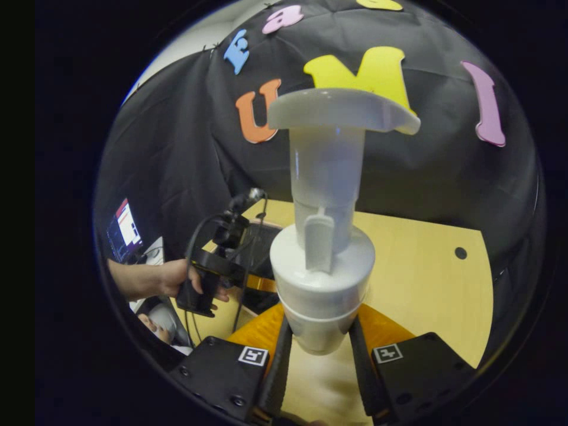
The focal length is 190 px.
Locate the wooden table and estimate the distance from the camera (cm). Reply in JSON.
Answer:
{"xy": [425, 284], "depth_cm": 37.8}

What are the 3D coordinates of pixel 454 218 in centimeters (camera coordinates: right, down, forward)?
(64.5, 0.2, 53.8)

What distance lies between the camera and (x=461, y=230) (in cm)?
47.2

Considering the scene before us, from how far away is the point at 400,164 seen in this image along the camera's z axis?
57.3 centimetres

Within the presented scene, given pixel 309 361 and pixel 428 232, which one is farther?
pixel 428 232

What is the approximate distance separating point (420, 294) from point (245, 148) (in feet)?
2.903

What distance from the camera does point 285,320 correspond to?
0.343ft

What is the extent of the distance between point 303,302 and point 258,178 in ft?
2.840

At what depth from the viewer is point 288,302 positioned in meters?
0.077

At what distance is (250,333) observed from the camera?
3.55 inches

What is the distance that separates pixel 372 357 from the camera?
0.191ft

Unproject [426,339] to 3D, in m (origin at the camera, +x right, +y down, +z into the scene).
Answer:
(0.065, 0.067, 0.053)

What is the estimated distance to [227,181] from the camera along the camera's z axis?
0.945 m

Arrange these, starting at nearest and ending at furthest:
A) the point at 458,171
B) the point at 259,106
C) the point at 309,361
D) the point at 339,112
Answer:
the point at 339,112, the point at 309,361, the point at 458,171, the point at 259,106

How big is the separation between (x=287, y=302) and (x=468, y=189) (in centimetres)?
75.4

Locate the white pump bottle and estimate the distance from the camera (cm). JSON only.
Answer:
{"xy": [322, 260], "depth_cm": 6.4}

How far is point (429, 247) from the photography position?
0.477 meters

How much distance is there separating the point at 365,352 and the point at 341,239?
0.066m

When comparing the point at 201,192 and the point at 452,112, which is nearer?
the point at 452,112
